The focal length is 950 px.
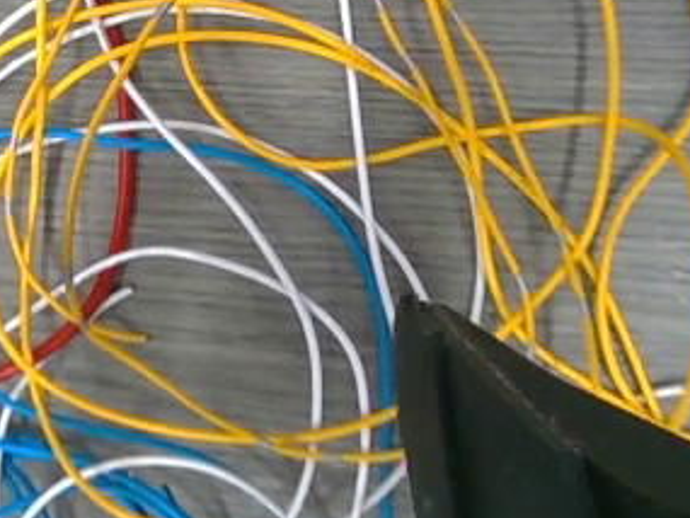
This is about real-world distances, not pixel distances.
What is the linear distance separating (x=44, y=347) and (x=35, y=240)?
0.079 feet

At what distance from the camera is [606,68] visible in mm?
194

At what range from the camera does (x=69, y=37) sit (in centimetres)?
19.4

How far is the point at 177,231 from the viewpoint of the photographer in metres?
0.202

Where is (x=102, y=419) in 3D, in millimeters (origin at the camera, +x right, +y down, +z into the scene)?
(-54, 36, 206)

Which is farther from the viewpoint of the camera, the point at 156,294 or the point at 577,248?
the point at 156,294

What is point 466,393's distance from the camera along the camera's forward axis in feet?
0.417

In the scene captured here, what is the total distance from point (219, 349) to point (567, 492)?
0.399 ft

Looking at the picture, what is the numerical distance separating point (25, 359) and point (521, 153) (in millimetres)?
108

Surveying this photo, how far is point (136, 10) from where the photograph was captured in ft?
0.636

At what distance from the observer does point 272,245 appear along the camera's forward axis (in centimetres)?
20.1

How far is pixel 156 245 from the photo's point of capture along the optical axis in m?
0.203

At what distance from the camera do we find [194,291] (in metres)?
0.203

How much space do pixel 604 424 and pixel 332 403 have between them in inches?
4.29

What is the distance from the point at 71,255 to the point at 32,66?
45 millimetres

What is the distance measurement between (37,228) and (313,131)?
0.212 feet

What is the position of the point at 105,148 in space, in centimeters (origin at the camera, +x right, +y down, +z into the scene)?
(-5.2, -2.4, 20.1)

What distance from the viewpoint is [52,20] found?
0.184 meters

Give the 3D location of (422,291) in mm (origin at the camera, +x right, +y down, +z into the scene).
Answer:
(15, 6, 199)
